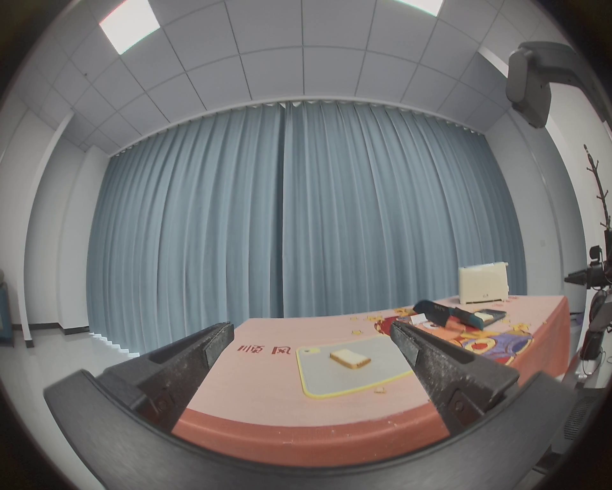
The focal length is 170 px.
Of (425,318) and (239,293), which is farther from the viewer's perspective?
(239,293)

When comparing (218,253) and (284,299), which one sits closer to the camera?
(284,299)

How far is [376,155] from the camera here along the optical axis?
4.678ft

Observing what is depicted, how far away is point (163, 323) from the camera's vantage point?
1.157 metres

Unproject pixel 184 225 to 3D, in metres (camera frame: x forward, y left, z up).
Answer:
(1.307, 1.103, 0.180)

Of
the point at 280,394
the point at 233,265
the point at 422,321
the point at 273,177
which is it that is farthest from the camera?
the point at 273,177

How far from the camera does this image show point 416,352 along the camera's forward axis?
0.202 feet

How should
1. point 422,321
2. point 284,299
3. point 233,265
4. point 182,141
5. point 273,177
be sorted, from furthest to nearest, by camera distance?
point 182,141 → point 273,177 → point 233,265 → point 284,299 → point 422,321

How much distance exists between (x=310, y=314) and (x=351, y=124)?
1.900m

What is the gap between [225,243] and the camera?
4.123 feet

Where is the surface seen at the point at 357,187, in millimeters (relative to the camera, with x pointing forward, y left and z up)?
(1354, -450, 500)

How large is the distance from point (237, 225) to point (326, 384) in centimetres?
128.2

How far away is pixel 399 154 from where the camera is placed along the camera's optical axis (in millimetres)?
1424

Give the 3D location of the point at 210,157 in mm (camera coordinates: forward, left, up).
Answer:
(1435, 971, 896)

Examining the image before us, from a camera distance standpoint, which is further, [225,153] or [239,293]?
[225,153]

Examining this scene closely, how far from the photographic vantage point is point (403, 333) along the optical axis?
7.5cm

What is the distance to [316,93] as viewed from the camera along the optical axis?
149.3 cm

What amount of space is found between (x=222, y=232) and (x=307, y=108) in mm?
1629

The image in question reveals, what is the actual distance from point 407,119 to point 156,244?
10.213 ft

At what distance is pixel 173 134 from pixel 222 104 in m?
0.751

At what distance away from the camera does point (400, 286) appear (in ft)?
3.999

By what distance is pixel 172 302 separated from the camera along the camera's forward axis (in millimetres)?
1194

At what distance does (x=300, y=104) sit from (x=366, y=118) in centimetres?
78.0
